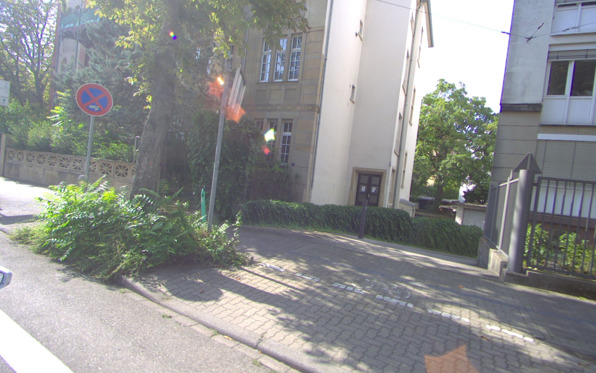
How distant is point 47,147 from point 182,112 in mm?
7409

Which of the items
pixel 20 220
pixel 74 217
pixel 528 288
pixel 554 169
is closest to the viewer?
pixel 74 217

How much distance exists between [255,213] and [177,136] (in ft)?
22.0

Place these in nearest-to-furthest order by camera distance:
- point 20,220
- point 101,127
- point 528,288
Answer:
point 528,288 → point 20,220 → point 101,127

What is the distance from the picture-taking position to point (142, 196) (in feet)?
17.5

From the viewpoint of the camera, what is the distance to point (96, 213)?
4.85 metres

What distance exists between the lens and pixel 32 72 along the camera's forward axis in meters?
26.8

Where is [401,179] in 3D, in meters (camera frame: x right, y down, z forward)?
(6.92, -0.99, 20.77)

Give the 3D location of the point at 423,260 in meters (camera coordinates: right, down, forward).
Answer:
(2.96, 1.50, 7.33)

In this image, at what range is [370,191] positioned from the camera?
1953 centimetres

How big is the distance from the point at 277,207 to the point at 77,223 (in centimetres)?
602

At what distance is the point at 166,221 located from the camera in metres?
5.36

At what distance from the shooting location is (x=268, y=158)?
47.3ft

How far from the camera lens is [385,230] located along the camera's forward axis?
13467 mm

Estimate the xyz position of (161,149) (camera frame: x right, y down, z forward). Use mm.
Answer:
(-2491, -794, 5553)

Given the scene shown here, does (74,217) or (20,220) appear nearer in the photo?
(74,217)

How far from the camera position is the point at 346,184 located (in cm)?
1976

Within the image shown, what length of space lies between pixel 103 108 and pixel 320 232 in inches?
260

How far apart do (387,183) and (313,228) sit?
967cm

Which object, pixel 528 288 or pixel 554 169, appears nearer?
pixel 528 288

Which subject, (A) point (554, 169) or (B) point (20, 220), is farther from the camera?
(A) point (554, 169)

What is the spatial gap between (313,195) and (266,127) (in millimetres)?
4074

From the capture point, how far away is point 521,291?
552 cm
